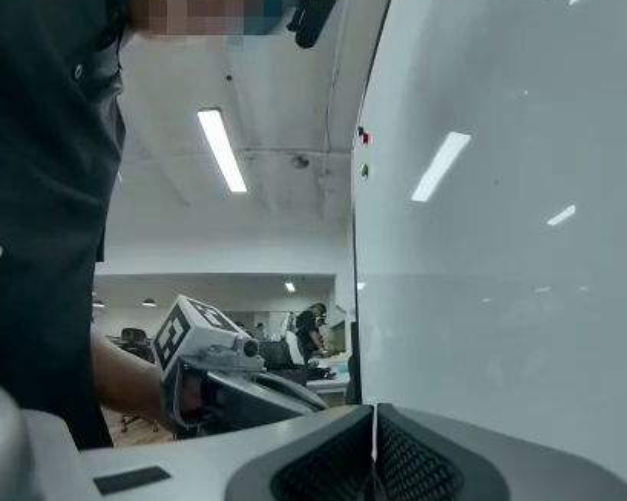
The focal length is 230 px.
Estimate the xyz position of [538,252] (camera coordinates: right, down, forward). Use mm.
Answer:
(92, -4, 68)

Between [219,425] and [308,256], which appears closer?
[219,425]

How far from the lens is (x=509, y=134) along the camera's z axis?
87 millimetres

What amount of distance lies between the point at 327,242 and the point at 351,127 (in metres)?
1.967

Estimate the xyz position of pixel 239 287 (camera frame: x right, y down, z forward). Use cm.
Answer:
(-129.8, 61.1, 412.0)

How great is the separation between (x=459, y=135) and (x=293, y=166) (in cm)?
264.4

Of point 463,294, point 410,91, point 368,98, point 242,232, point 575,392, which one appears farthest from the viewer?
point 242,232

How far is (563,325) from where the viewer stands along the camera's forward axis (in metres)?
0.050

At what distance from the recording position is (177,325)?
0.214 m

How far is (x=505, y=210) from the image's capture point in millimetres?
91

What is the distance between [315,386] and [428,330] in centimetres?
155.5

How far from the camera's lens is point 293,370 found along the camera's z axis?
4.528 feet

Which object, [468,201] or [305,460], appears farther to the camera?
[468,201]

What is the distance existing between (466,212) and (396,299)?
6.73 inches

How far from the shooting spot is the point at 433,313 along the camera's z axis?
0.167 meters

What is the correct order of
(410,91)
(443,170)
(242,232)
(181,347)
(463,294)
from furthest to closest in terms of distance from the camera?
(242,232) > (410,91) > (181,347) > (443,170) > (463,294)

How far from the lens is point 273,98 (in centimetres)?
194.0

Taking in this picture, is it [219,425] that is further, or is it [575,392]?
[219,425]

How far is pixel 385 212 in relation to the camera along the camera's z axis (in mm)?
334

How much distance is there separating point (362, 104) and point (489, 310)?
69.6 centimetres

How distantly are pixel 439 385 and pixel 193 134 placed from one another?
2.885 m

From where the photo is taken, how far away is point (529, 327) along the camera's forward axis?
67 mm

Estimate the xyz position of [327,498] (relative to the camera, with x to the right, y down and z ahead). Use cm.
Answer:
(-0.2, 8.6, 5.5)
